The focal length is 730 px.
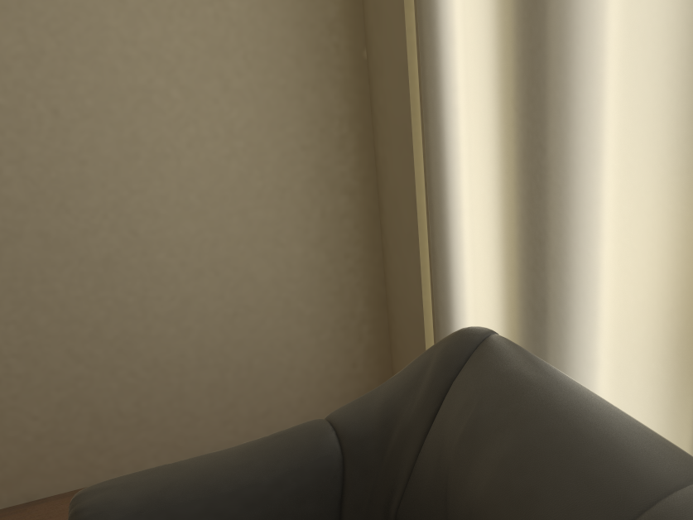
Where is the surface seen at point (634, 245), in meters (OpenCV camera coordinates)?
(0.49, -0.02, 1.25)

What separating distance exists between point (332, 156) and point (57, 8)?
3.09 feet

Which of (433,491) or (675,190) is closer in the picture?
(675,190)

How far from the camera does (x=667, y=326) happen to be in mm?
1212

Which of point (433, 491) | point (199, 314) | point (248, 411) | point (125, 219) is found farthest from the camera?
point (248, 411)

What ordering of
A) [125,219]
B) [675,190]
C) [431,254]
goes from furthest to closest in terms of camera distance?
[125,219]
[431,254]
[675,190]

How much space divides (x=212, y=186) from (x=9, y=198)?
1.98 feet

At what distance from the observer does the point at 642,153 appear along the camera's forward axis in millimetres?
1187

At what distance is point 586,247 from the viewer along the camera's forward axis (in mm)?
1387

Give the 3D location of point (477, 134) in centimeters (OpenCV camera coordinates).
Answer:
(31, -29, 172)

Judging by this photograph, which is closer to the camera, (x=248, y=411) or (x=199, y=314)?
(x=199, y=314)

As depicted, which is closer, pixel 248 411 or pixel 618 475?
pixel 618 475

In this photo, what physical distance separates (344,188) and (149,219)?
2.15 feet

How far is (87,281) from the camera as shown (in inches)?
91.7

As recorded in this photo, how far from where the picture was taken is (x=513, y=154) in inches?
62.1

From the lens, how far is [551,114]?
1.41 metres

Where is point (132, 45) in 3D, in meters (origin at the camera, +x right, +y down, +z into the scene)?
(-0.63, -0.64, 2.16)

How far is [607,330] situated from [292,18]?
56.2 inches

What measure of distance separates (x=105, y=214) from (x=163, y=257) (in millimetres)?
227

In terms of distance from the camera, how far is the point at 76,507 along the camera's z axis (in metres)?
1.41

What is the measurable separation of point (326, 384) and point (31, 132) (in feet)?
4.35

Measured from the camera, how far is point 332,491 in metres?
1.48

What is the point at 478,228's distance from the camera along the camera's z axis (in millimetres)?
1805
